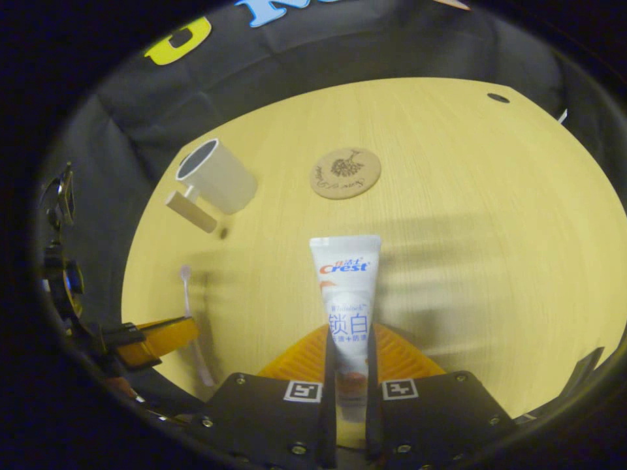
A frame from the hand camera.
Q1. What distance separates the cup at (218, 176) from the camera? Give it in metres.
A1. 0.235

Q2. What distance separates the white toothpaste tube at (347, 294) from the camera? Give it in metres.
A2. 0.120

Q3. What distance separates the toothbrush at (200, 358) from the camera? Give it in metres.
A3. 0.210

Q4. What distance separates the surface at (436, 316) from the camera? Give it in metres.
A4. 0.144

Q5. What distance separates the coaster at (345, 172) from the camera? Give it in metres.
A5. 0.254

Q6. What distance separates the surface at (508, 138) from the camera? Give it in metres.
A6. 0.180

